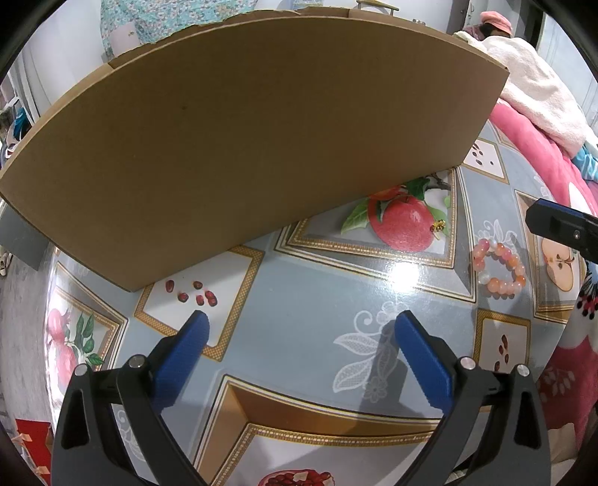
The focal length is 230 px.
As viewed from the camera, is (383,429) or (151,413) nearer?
(151,413)

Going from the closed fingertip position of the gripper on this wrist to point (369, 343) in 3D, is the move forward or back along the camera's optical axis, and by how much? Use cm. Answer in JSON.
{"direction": "back", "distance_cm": 2.4}

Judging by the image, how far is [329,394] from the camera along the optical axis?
0.095m

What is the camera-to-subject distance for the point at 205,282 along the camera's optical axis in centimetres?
12.3

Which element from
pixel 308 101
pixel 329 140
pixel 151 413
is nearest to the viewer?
pixel 151 413

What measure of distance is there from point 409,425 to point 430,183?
0.552 feet

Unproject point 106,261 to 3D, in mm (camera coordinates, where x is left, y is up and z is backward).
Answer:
(95, -5, -84)

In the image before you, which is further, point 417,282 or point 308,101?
point 417,282

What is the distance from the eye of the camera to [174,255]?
10.9cm

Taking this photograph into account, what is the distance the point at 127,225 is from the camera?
7.5cm

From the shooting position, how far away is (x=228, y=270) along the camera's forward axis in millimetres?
126

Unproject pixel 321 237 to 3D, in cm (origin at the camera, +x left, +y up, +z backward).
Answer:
(-1.3, 0.8, -13.4)

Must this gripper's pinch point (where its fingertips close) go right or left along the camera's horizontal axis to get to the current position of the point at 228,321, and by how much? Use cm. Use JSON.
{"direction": "left", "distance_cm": 3.7}

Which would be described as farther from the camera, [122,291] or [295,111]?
[122,291]

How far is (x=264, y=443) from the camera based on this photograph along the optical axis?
3.27 inches

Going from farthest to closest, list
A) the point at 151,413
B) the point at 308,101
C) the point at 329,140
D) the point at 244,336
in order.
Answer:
the point at 244,336
the point at 329,140
the point at 308,101
the point at 151,413

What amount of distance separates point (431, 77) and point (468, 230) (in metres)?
0.113

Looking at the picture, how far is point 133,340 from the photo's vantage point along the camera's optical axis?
0.345 ft

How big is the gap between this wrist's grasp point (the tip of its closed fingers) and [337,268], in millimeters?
34

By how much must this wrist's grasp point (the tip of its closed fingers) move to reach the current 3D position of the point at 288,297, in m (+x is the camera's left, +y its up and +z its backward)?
(0.005, 0.011, 0.012)

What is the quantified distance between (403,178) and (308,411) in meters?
0.157

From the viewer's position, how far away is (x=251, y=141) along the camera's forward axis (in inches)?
2.86

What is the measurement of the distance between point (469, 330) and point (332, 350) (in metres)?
0.086

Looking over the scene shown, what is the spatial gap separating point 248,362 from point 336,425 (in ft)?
0.179

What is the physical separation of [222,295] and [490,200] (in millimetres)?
227

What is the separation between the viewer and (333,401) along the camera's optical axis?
0.306 ft

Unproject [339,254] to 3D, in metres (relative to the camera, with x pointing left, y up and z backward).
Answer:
(-0.023, -0.001, -0.129)
